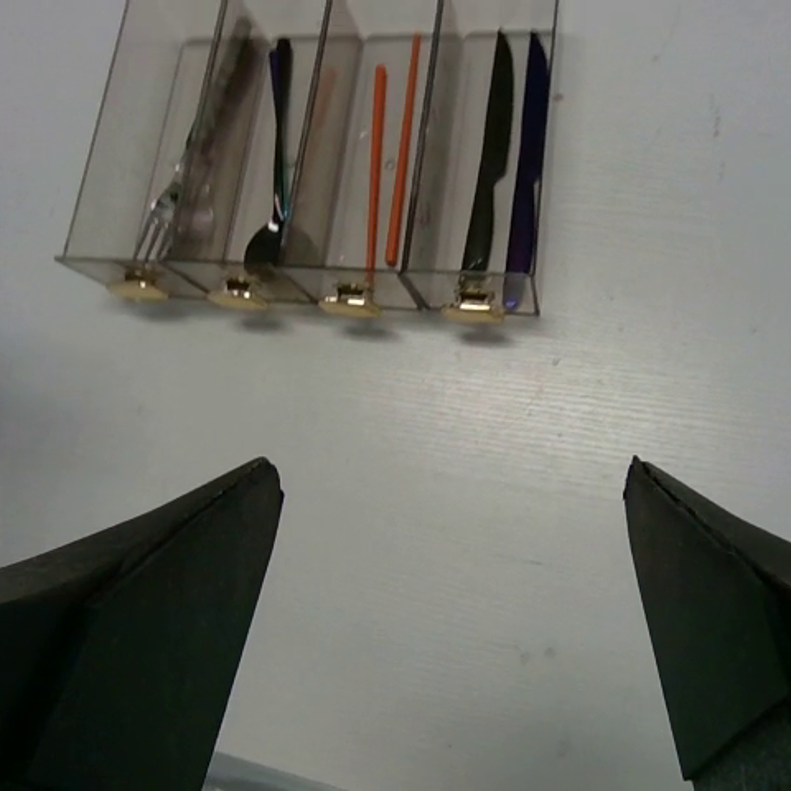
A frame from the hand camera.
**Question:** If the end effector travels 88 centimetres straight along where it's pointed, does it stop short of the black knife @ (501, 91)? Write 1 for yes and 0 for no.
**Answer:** 0

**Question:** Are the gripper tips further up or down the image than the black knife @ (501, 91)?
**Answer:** The gripper tips are further down in the image.

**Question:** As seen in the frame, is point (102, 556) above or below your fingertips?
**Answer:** Point (102, 556) appears below the fingertips in the frame.

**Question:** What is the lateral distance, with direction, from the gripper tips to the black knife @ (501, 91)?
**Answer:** It's 2.1 centimetres to the right.

